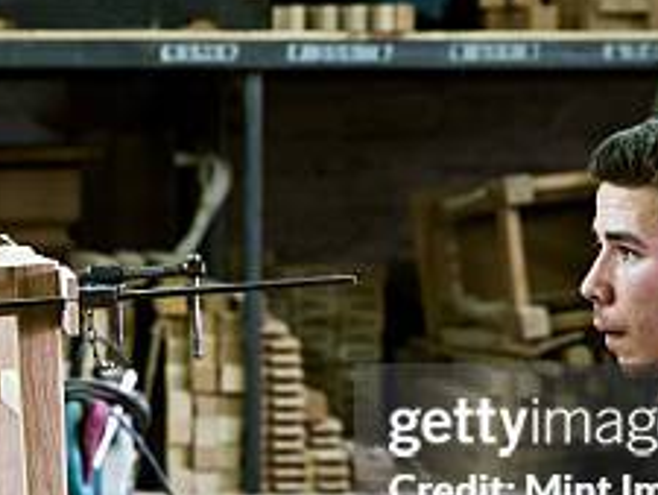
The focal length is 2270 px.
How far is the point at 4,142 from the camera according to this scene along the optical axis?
6787mm

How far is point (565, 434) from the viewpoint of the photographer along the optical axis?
5.55m

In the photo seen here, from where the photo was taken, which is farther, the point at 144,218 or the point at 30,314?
the point at 144,218

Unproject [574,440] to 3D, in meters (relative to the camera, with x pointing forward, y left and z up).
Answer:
(5.43, -0.58, -0.46)

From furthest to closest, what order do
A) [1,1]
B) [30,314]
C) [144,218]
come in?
1. [144,218]
2. [1,1]
3. [30,314]

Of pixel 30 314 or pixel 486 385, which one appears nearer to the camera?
pixel 30 314

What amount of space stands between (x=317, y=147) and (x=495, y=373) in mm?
1558

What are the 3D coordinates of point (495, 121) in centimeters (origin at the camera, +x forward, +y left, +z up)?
(716, -52, 39)

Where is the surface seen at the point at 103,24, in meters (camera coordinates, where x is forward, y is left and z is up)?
(5.63, 0.56, 0.55)

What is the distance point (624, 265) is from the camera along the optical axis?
3.00m

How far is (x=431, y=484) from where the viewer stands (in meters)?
5.57

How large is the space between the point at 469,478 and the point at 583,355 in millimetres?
454

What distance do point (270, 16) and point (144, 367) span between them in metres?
0.99

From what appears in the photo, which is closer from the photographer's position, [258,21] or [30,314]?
[30,314]

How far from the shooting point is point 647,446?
4340 millimetres

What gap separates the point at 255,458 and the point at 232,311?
374mm

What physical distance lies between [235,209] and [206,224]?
13 cm

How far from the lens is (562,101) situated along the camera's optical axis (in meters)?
7.18

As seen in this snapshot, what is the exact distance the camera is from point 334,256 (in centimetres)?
705

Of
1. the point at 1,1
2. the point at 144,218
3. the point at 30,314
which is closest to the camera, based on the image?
the point at 30,314

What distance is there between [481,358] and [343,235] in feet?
3.93

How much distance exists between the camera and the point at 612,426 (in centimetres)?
505

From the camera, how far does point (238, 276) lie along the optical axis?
598cm
